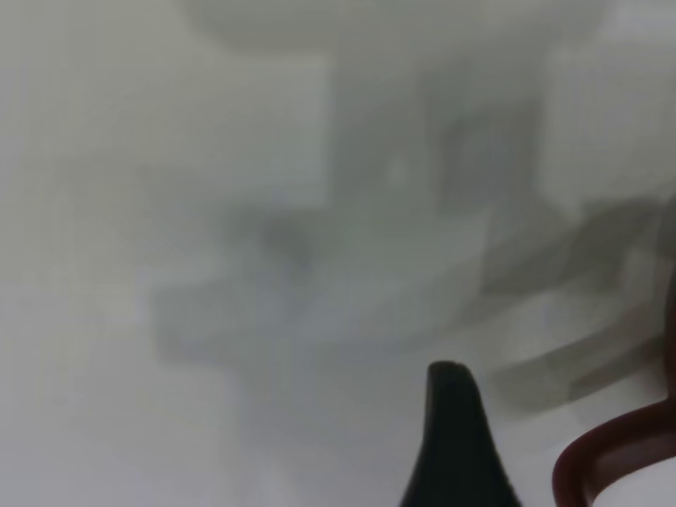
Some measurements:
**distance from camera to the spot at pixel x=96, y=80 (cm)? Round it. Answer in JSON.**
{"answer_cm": 15}

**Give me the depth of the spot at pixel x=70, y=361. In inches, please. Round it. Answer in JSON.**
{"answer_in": 7}

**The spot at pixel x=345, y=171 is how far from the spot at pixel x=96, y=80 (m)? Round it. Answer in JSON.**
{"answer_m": 0.06}

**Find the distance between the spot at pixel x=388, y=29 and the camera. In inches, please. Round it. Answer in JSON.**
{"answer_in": 6}

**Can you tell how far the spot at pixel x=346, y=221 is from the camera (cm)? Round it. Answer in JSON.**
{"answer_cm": 17}

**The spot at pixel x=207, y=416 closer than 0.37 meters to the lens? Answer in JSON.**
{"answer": true}

